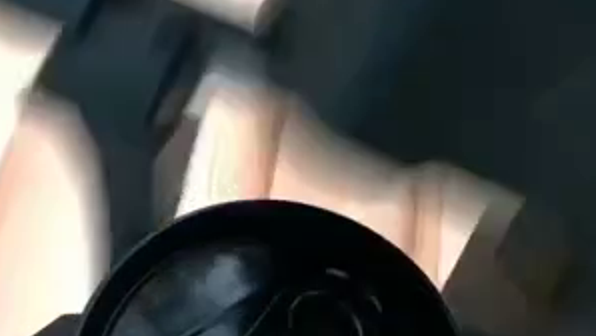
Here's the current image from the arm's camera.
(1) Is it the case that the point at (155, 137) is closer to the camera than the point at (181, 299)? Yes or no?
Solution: no
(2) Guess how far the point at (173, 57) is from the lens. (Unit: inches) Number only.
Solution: 4.7
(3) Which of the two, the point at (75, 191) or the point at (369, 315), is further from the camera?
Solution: point at (75, 191)
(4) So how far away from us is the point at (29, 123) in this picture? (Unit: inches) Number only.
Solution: 13.1
